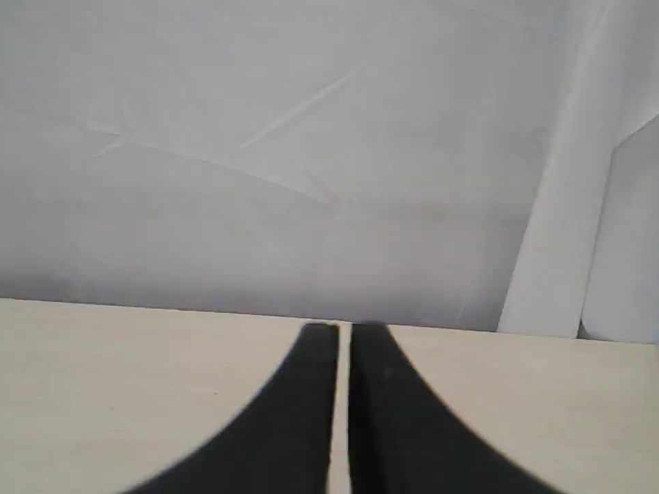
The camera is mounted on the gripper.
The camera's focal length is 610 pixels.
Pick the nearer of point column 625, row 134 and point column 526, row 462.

point column 526, row 462

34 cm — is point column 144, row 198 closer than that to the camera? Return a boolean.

false

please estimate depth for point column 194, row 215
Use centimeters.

69.0

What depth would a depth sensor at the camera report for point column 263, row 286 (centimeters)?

72.0

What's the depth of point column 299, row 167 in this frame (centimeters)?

67.8

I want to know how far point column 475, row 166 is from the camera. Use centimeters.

68.2

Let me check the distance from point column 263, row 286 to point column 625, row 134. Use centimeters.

42.5

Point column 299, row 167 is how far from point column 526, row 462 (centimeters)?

37.2

